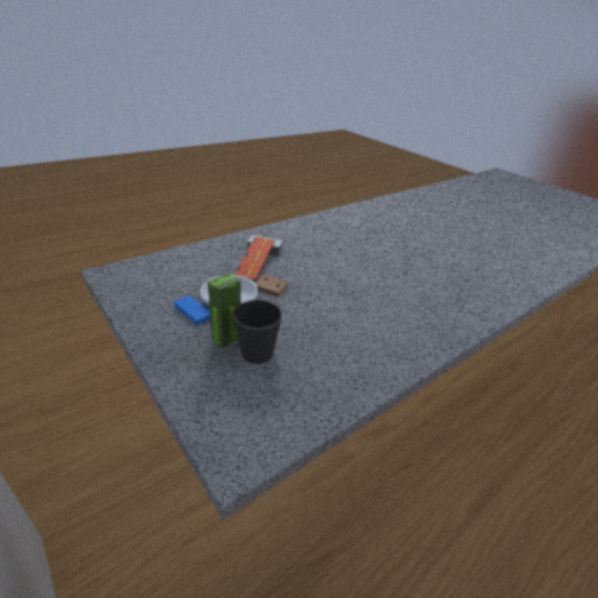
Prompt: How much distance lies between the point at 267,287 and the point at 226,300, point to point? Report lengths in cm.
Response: About 21.7 cm.

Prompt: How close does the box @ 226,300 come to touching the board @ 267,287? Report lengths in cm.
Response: About 14.6 cm.

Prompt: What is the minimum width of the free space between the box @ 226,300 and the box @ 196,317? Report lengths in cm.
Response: About 5.0 cm.

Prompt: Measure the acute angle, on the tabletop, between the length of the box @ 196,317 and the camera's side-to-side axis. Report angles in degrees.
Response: About 45 degrees.

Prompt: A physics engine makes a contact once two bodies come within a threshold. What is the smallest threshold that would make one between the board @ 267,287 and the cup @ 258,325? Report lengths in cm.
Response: About 15.4 cm.

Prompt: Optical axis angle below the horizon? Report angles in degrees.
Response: About 35 degrees.

